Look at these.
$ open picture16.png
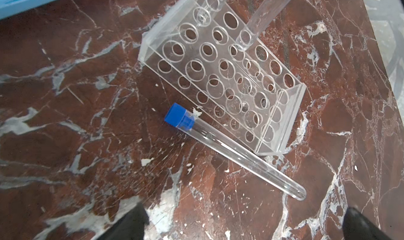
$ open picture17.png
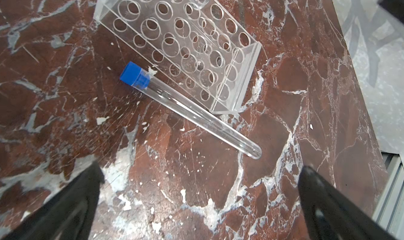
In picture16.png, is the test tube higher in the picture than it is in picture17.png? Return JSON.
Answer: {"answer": "no"}
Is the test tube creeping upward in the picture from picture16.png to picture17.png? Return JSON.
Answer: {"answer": "yes"}
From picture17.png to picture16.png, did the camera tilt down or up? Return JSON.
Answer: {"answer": "up"}
